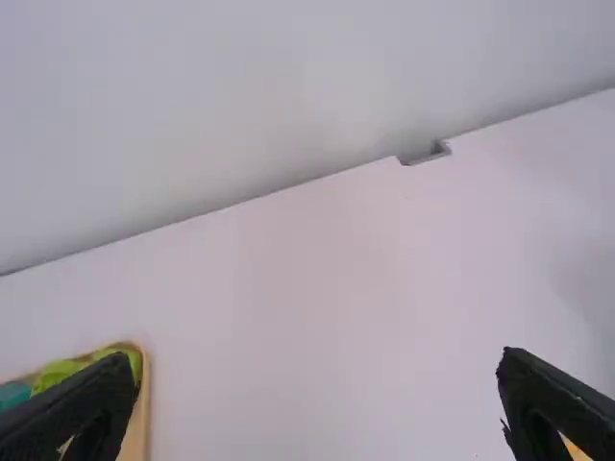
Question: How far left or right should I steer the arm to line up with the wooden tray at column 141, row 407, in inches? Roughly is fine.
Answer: Roughly 6 inches left for the wooden tray at column 141, row 407.

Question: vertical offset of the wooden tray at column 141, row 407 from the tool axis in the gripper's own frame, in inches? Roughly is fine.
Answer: The gripper's vertical error to the wooden tray at column 141, row 407, expressed in its own frame, is 8 inches down.

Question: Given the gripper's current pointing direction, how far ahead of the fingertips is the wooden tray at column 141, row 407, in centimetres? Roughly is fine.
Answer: Approximately 15 centimetres.

